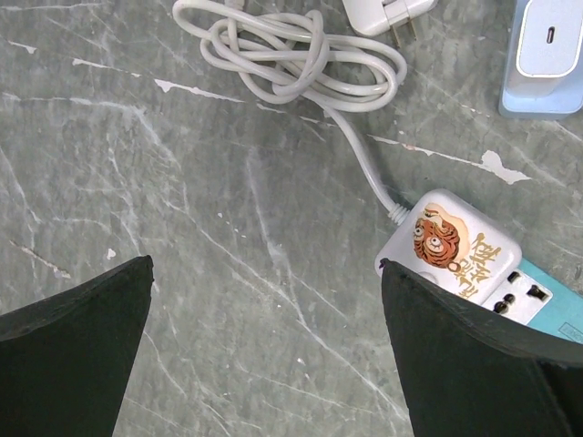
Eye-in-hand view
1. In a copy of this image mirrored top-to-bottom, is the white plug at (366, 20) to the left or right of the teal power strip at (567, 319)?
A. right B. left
B
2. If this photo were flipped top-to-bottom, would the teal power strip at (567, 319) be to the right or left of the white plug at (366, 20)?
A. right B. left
A
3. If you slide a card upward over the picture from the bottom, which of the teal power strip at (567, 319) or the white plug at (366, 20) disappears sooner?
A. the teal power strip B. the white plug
A
